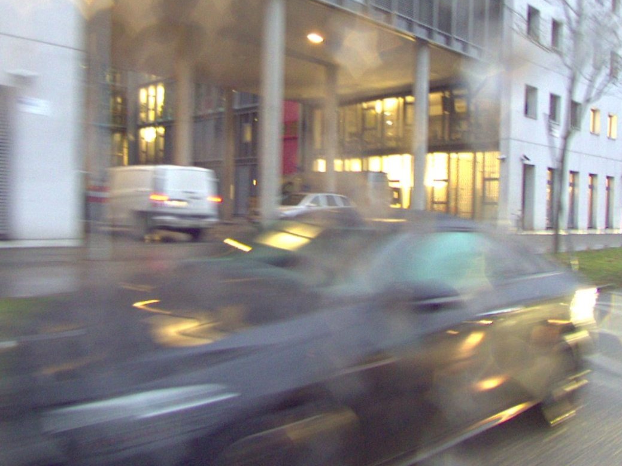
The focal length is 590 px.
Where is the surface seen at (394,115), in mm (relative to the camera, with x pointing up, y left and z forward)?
(7448, -5355, 39891)

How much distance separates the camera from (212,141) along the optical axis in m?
43.4

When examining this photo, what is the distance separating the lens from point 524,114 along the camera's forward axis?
27728mm

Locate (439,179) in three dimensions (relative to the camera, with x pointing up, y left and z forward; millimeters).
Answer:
(2652, -6384, 31208)

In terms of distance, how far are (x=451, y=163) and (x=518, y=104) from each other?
4576mm

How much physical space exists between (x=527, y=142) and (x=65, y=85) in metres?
22.0

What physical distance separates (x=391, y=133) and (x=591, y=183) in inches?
424

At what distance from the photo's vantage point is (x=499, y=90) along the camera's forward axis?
29117 millimetres

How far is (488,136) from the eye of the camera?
96.8 feet

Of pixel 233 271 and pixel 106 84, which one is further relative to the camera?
pixel 106 84

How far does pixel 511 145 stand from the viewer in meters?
27.1

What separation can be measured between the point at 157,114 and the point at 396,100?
23658 mm

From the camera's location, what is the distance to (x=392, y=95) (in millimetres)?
32827

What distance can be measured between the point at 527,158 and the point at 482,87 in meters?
4.05

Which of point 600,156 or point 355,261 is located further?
point 600,156

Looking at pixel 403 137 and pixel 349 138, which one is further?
pixel 349 138

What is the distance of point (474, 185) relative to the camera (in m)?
30.0

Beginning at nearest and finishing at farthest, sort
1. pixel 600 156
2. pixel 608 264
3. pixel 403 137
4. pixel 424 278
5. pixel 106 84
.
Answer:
pixel 424 278 → pixel 106 84 → pixel 608 264 → pixel 403 137 → pixel 600 156

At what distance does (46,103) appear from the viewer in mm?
11503

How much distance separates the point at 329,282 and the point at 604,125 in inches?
1367

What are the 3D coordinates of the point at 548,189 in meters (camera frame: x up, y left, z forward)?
(1.99, -11.08, 29.79)

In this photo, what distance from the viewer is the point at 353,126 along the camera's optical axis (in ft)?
114

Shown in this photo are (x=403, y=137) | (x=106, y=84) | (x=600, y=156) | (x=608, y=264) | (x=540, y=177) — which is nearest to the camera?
(x=106, y=84)
